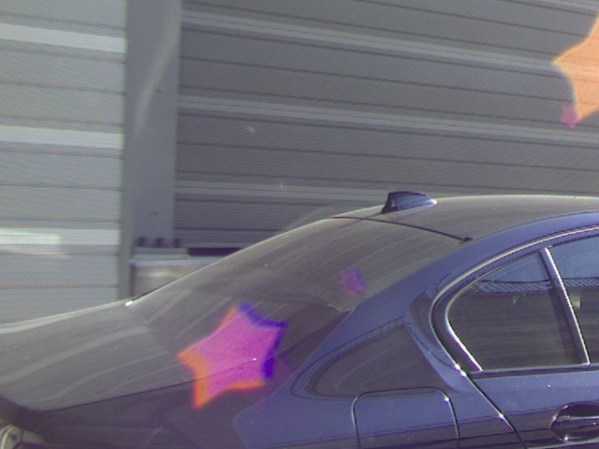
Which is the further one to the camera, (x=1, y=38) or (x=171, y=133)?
(x=171, y=133)

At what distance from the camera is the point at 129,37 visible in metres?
5.02

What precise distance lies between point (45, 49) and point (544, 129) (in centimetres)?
346

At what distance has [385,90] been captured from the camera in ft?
19.4

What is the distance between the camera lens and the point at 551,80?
636 centimetres

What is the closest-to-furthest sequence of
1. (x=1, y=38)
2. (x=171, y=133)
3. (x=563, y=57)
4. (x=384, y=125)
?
(x=1, y=38)
(x=171, y=133)
(x=384, y=125)
(x=563, y=57)

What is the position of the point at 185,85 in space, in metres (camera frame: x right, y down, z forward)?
(-0.66, -0.81, 5.48)

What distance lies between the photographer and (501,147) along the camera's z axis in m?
6.24

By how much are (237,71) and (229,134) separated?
386 mm

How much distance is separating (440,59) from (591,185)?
159cm

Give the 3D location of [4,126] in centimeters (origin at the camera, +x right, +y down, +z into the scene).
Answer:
(-147, -49, 482)

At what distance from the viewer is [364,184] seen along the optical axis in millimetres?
5892

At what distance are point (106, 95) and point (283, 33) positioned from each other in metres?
1.26

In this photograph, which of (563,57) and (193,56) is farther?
(563,57)

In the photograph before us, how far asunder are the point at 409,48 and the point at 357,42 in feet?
1.24

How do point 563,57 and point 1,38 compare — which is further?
point 563,57

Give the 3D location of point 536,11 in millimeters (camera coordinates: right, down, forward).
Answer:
(1760, -1532, 6287)

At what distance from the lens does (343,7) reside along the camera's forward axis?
5.74 m

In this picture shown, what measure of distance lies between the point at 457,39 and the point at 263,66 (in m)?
1.44

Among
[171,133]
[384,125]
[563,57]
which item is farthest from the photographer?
[563,57]

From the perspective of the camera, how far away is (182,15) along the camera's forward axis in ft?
17.9

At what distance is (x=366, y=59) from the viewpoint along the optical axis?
19.1 ft

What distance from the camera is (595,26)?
6.46 meters
